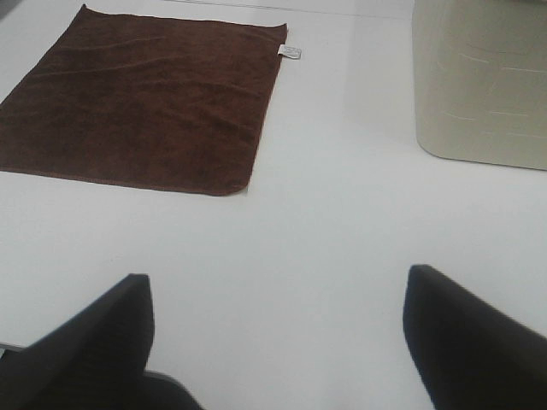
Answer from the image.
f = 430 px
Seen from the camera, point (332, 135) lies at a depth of 48.4 centimeters.
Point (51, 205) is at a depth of 42.4 centimeters.
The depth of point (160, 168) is 44.8 centimeters.
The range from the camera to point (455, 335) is 9.2 centimeters.
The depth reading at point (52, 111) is 49.4 centimeters.
